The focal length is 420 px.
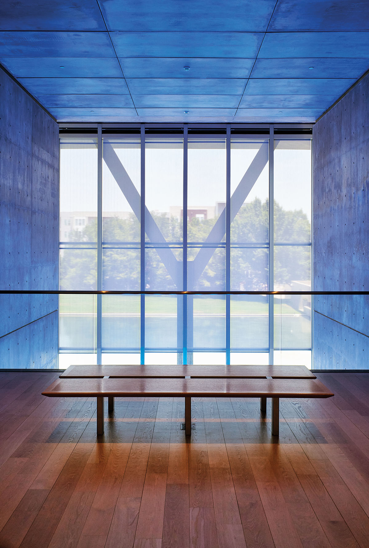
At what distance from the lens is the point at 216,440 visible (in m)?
3.09

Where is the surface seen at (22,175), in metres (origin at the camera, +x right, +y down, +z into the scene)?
(-2.47, -1.51, 6.40)

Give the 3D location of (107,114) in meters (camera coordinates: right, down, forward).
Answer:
(-1.45, -3.04, 7.94)

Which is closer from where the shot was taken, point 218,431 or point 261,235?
point 218,431

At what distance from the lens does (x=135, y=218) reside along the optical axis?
880 cm

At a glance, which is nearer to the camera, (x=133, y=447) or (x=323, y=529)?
(x=323, y=529)

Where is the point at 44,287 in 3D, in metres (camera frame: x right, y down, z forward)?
(-2.50, 0.23, 7.47)

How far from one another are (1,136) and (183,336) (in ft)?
14.3

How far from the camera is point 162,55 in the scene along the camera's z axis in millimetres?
5465

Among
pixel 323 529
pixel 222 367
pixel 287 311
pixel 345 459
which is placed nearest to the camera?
pixel 323 529

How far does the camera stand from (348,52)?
5.29 m

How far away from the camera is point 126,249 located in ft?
28.9

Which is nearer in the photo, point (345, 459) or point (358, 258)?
point (345, 459)

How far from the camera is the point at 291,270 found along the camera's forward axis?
28.8 ft

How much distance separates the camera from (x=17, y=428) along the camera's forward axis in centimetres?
324

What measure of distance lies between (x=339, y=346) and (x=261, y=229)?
3240mm

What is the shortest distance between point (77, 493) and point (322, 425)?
196cm

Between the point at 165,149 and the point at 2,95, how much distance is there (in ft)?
12.3

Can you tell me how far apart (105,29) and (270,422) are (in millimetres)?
4539

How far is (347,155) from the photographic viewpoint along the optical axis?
6.42m

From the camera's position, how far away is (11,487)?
243 cm

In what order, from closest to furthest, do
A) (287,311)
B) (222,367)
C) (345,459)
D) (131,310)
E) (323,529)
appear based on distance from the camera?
1. (323,529)
2. (345,459)
3. (222,367)
4. (287,311)
5. (131,310)

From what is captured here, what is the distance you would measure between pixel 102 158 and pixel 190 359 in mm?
4607
